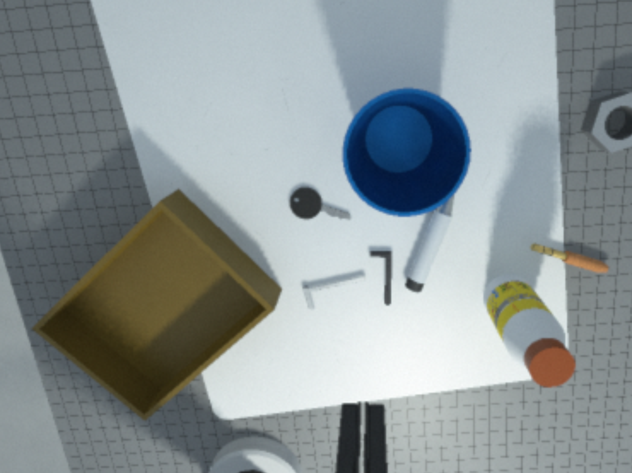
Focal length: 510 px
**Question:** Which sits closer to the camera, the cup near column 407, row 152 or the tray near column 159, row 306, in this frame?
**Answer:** the cup

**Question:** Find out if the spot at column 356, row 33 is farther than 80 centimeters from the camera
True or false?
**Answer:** false

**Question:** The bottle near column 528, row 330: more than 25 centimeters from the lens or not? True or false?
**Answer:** true

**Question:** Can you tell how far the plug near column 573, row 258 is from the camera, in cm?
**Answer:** about 40.1 centimeters

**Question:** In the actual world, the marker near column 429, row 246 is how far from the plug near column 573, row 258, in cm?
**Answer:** about 11.9 centimeters

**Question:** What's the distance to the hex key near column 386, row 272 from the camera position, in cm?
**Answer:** about 42.5 centimeters

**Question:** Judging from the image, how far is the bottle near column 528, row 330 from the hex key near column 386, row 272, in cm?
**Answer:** about 12.5 centimeters

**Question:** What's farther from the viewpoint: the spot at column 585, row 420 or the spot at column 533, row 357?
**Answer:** the spot at column 585, row 420

